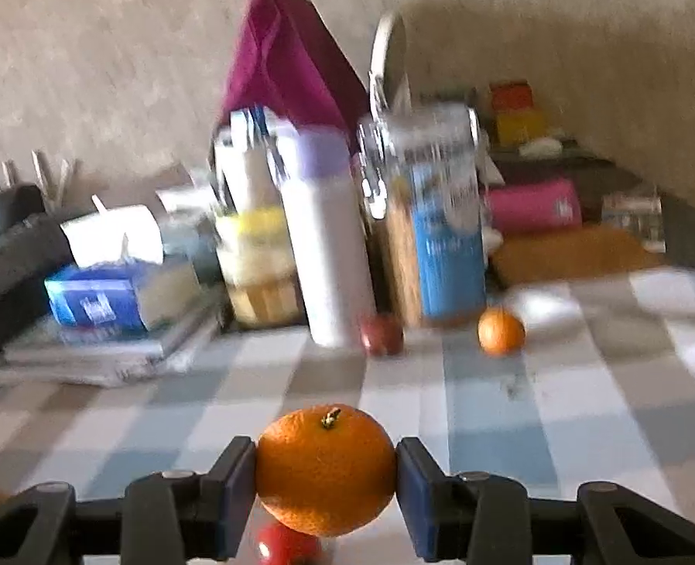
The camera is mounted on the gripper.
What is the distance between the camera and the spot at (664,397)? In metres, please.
approx. 0.355 m
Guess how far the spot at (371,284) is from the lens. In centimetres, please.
approx. 53.1 cm
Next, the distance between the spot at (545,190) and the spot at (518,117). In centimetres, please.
approx. 83.1 cm
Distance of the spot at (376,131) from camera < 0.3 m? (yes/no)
no
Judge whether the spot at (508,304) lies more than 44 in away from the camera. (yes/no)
no
